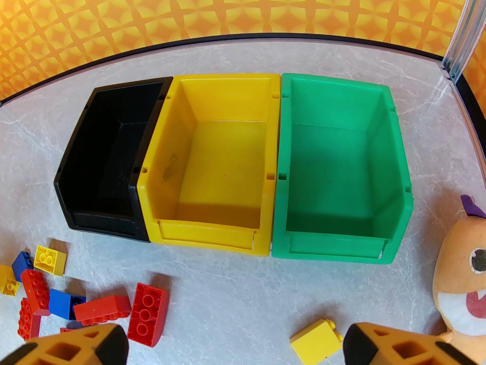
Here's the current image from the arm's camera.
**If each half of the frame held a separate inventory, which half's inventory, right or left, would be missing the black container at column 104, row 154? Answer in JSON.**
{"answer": "right"}

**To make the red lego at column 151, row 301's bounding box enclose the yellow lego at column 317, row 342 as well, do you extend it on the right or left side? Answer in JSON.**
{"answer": "right"}

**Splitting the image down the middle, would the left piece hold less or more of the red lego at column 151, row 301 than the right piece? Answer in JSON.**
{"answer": "more"}

